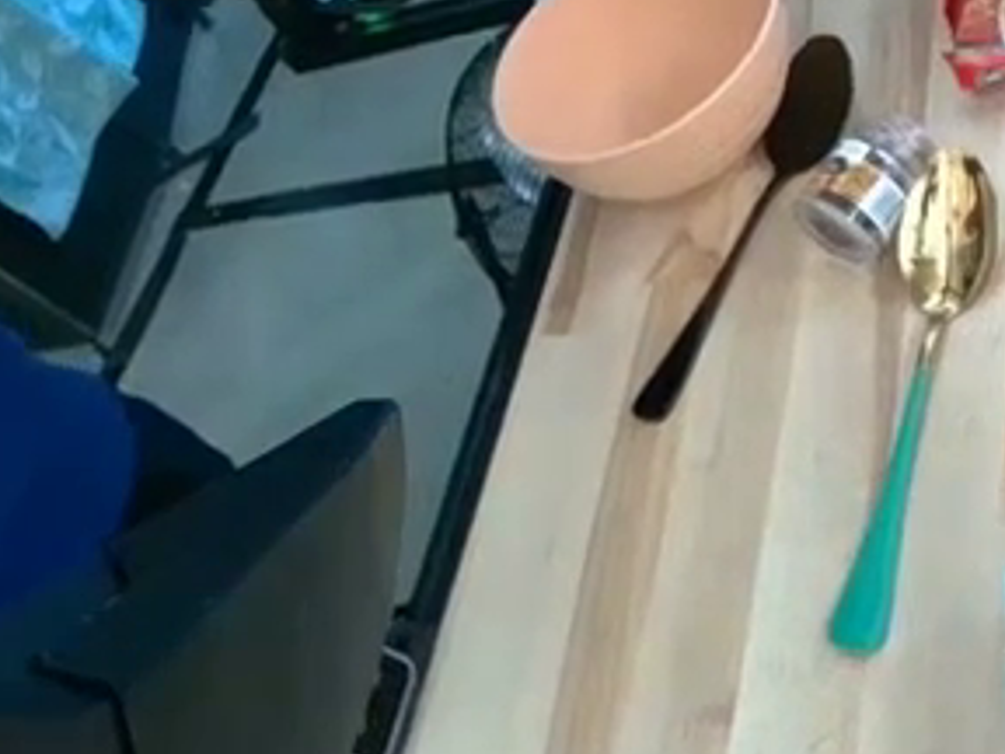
the spice jar near x=867, y=172 maximum length: 2.5 inches.
width (the spice jar near x=867, y=172): 1.4 inches.
the black spoon near x=821, y=75 distance to camera: 21.2 inches.
true distance the handle near x=860, y=626 to the black spoon near x=821, y=75: 10.2 inches.
farther target (the handle near x=860, y=626, the spice jar near x=867, y=172): The spice jar.
